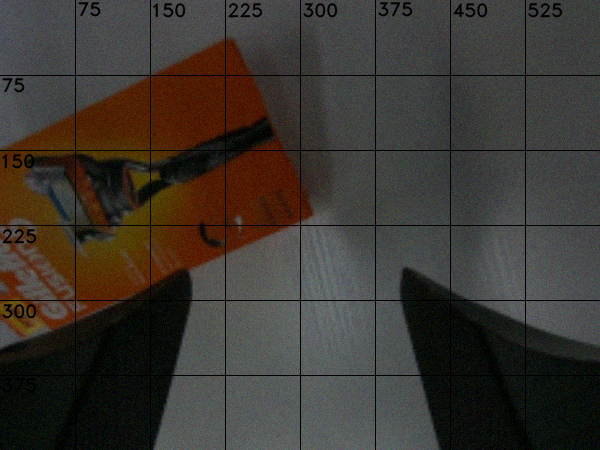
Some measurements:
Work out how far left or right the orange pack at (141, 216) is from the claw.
left 3.2 inches
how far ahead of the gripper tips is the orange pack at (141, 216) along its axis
2.0 inches
